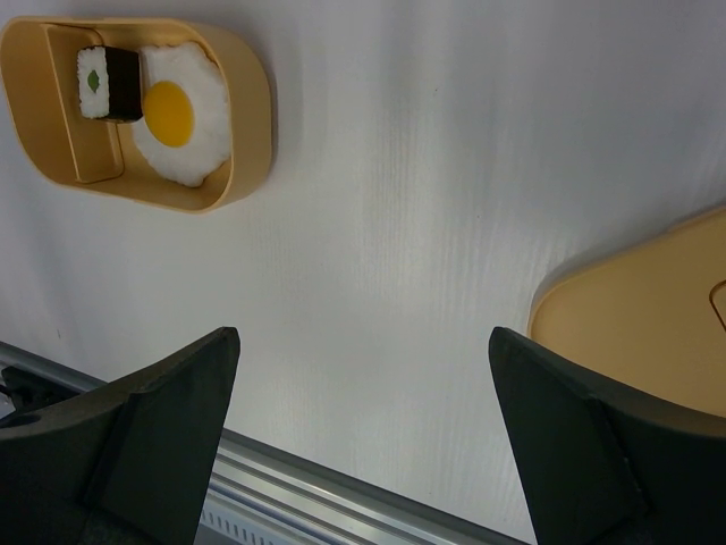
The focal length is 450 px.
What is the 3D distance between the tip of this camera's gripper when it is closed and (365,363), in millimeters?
159

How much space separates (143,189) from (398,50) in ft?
0.62

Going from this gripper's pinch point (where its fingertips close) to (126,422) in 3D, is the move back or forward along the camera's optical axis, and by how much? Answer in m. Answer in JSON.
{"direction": "back", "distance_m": 0.069}

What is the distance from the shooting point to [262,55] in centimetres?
25.1

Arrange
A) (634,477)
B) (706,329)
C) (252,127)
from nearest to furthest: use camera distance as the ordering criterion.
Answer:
(634,477), (706,329), (252,127)

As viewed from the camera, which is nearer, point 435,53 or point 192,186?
point 435,53

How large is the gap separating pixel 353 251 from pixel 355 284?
0.072ft

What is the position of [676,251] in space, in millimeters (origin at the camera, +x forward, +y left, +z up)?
(198, -139, 12)

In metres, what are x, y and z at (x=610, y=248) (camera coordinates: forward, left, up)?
(0.213, -0.117, 0.014)

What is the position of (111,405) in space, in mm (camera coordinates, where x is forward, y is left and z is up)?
(81, 47, -24)

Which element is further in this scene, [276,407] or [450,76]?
[276,407]

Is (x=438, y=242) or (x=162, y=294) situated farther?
(x=162, y=294)

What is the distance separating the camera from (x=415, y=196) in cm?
24.4

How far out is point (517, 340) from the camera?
0.12 metres

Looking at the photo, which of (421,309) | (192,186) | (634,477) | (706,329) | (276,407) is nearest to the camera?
(634,477)

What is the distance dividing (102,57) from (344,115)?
5.91 inches

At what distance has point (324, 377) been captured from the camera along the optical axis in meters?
0.33

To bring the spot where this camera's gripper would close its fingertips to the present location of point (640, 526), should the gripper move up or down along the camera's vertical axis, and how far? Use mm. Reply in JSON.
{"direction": "down", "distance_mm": 20}

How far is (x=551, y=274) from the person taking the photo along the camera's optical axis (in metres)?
0.23

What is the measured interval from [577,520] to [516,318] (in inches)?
6.52

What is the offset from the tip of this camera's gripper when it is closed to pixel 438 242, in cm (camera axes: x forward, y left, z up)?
(10.0, -4.1, 3.9)

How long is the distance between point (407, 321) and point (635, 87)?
0.546 feet

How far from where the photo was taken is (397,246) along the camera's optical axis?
26.1cm

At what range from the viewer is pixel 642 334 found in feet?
0.71

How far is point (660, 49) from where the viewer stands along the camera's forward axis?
7.03 inches

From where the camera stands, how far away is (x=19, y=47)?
0.911 ft

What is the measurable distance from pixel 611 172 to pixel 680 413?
15.6 cm
